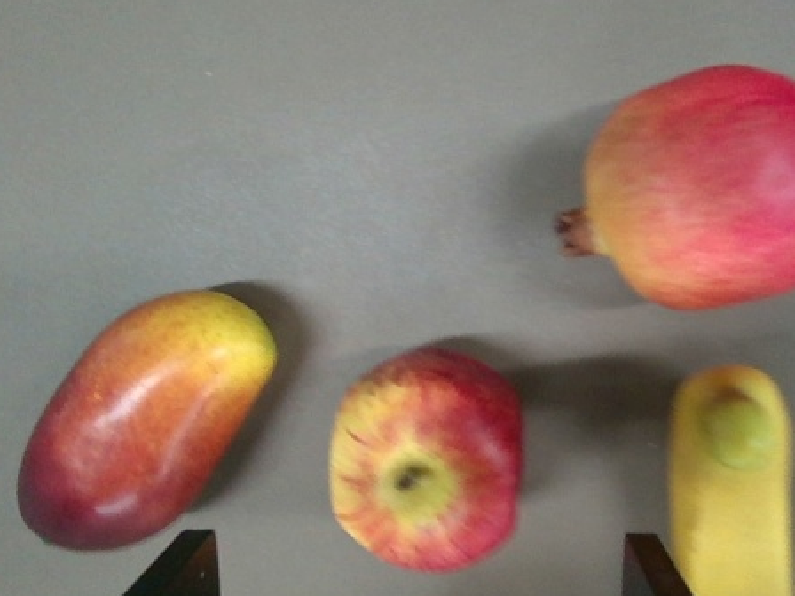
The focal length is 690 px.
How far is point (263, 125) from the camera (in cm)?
26.9
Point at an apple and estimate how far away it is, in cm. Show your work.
Position in the image: (425, 456)
Opposite edges: (425, 348), (425, 570)
Size in pixels = 570 - 348 = 222 px
True size ≈ 7.3 cm
Depth = focal length * true size / size in pixels = 690 * 7.3 / 222 = 22.7 cm
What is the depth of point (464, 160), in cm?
26.1
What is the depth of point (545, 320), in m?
0.266
